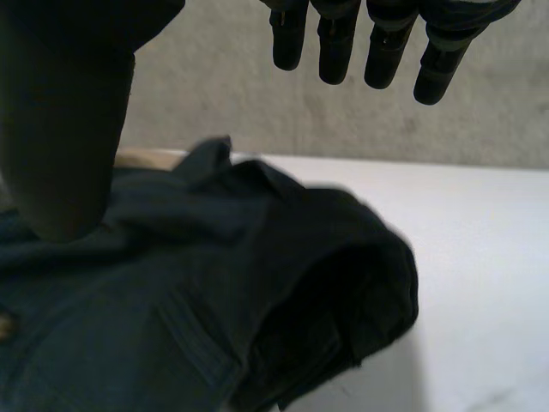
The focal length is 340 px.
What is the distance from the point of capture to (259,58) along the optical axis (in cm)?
65.0

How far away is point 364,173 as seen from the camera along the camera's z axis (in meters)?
0.595

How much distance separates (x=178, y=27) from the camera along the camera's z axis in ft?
2.200

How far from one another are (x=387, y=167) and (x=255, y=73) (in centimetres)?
31.3

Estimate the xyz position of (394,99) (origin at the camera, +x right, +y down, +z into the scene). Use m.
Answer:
(0.222, -0.188, 0.609)

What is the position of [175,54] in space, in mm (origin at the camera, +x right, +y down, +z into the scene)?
(-198, -307, 695)

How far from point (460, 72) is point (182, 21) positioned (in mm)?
522

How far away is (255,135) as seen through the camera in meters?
0.718

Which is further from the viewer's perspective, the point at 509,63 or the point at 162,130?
the point at 162,130

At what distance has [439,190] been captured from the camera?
19.67 inches

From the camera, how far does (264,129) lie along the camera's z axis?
70.6cm

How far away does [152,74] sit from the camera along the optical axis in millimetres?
729

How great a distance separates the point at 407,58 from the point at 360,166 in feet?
0.657

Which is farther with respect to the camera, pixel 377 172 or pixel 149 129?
pixel 149 129

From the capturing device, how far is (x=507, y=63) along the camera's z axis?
53.6 centimetres

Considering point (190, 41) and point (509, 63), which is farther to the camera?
point (190, 41)

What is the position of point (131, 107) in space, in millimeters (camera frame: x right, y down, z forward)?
(-325, -222, 782)

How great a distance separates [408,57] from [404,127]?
0.119m

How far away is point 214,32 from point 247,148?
0.237 m

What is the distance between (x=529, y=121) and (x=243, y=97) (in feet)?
1.682

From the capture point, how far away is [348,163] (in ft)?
2.148
